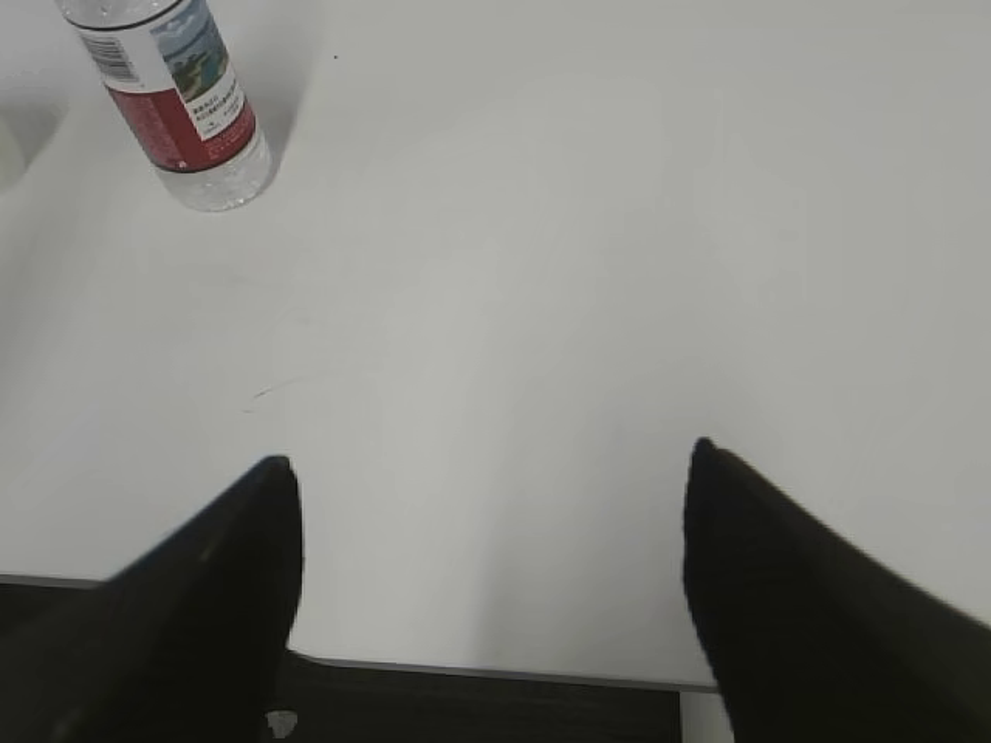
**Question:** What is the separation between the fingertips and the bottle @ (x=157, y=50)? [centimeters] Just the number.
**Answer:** 33.4

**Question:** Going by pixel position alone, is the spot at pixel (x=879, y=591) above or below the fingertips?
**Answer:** below

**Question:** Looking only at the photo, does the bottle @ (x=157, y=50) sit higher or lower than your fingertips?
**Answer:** higher

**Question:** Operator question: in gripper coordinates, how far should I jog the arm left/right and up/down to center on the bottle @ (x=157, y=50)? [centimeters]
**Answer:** 15.3 left / 5.0 up

